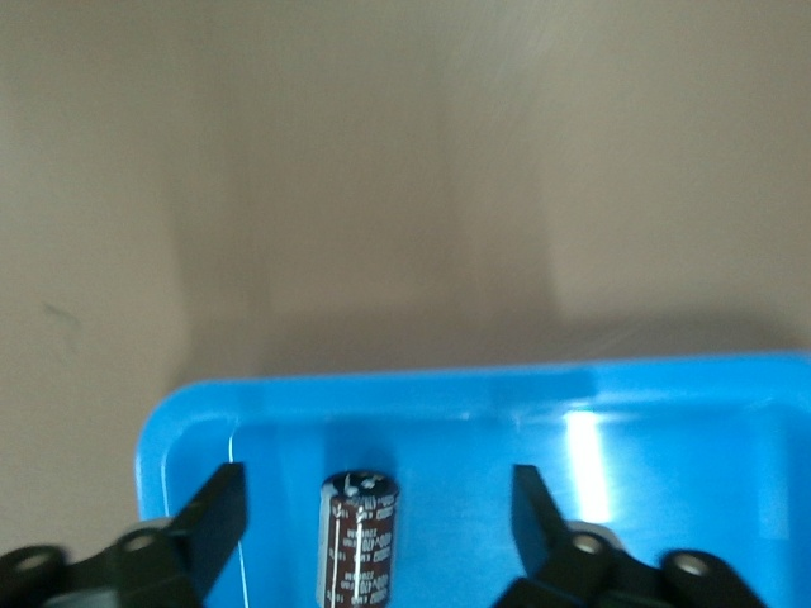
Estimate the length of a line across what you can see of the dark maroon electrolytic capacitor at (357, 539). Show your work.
Physical span ≈ 2.9 cm
Opposite edges: (320, 538), (395, 540)
Span in the image = √((395 - 320)² + (540 - 538)²) = 75 px
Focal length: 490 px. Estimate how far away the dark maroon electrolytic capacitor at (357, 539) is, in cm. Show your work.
Depth = focal length × physical span / span in the image = 490 × 2.9 / 75 = 18.9 cm
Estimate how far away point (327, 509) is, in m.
0.19
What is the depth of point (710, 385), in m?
0.15
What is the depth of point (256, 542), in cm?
21.3
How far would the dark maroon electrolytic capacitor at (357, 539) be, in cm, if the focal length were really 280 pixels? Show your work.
Depth = focal length × physical span / span in the image = 280 × 2.9 / 75 = 10.8 cm
